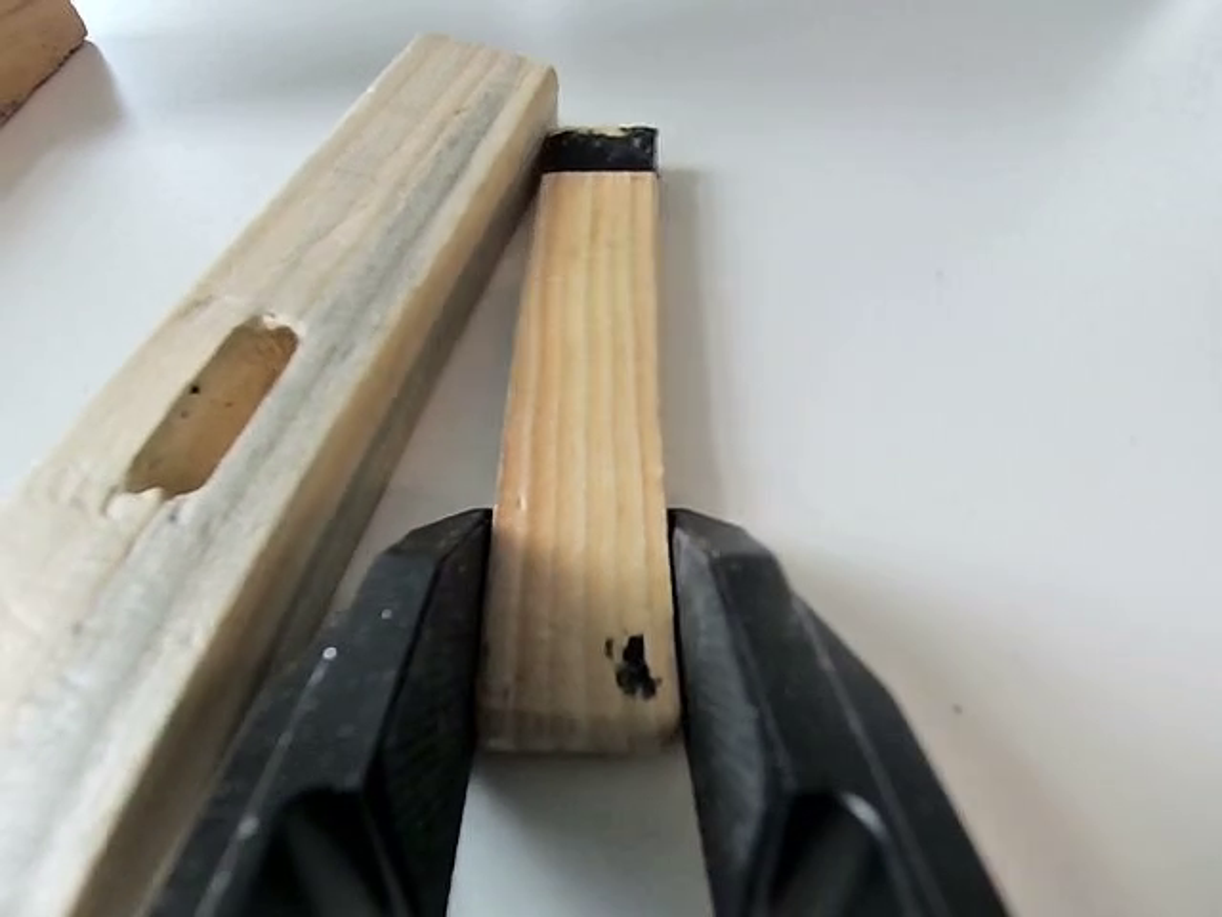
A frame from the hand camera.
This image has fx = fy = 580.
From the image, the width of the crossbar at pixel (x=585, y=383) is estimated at 2.7cm.
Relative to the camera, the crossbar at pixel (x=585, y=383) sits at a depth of 10.5cm.
